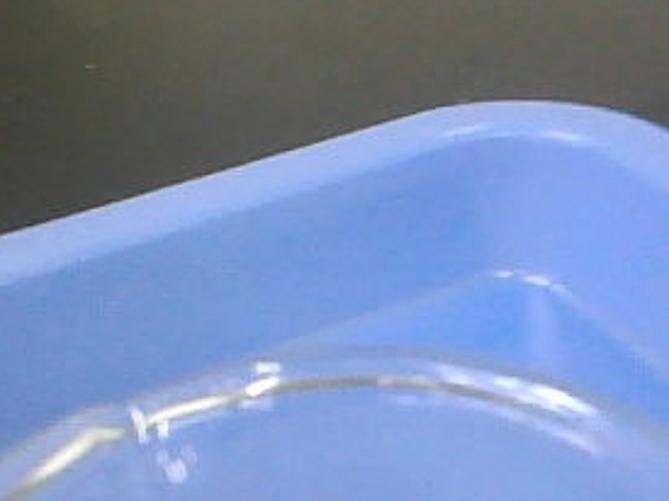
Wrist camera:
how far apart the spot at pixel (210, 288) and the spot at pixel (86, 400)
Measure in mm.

28mm

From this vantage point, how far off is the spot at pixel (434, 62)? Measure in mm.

372mm

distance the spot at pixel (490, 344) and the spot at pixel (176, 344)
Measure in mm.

62mm

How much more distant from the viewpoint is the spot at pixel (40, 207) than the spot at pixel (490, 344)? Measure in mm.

66mm

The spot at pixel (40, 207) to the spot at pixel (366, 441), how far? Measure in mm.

202mm

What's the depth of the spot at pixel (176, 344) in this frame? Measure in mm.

207mm

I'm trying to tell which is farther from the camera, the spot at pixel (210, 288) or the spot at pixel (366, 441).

The spot at pixel (210, 288)

